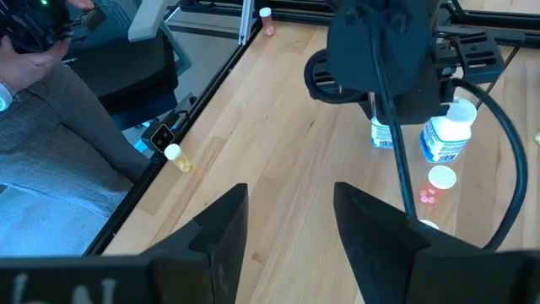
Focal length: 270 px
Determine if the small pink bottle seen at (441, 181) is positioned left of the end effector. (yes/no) no
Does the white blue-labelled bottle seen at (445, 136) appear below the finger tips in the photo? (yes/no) no
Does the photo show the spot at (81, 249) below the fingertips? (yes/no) yes
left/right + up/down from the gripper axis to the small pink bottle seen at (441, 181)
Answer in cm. right 18.1 and down 8.2
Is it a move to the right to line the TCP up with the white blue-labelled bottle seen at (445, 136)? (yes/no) yes
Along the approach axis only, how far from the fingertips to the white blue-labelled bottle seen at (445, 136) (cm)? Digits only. 21.8
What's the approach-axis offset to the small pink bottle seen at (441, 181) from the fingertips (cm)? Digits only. 17.3
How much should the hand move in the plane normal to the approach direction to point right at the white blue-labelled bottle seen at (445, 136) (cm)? right 20.4 and down 4.4
